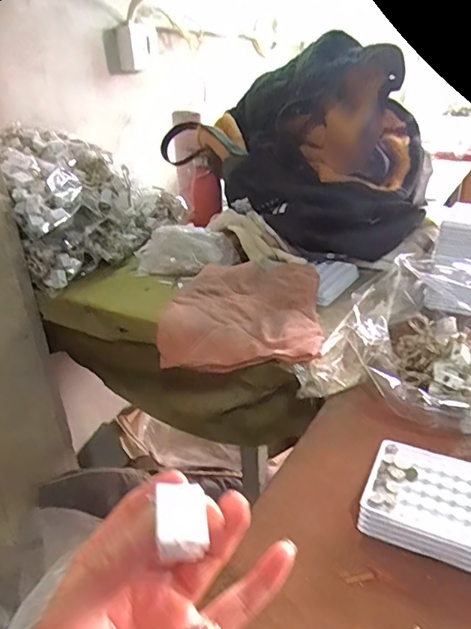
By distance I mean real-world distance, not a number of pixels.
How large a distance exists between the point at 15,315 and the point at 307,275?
42.5 cm

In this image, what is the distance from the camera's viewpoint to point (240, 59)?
4.854 feet

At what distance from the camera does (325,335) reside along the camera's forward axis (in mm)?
603

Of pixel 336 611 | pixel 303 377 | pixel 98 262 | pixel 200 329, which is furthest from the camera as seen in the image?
pixel 98 262

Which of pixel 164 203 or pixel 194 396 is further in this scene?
pixel 164 203

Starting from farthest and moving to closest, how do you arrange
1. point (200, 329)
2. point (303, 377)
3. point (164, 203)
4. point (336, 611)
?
point (164, 203), point (200, 329), point (303, 377), point (336, 611)

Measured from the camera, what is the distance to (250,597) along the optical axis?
229mm

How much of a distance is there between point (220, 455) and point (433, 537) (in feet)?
2.945

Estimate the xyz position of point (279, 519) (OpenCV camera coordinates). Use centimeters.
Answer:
(3.6, 16.7, 40.3)

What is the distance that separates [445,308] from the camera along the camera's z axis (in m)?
0.632

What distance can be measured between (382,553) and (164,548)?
0.263 metres

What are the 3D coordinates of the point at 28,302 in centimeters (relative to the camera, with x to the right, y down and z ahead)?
(-30.2, -1.8, 72.0)

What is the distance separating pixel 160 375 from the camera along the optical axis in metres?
0.703

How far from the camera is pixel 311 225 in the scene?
2.554 feet

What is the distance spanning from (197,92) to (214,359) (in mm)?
972

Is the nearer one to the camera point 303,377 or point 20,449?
point 303,377

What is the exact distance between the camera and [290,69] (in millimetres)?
885

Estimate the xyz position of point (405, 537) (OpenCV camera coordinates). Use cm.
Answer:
(13.1, 17.2, 38.1)

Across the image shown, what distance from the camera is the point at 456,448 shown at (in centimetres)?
49.2

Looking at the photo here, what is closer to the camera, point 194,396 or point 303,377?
point 303,377

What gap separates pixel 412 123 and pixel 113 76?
647mm

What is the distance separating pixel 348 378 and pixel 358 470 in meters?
0.141

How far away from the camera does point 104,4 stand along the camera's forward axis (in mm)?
1006
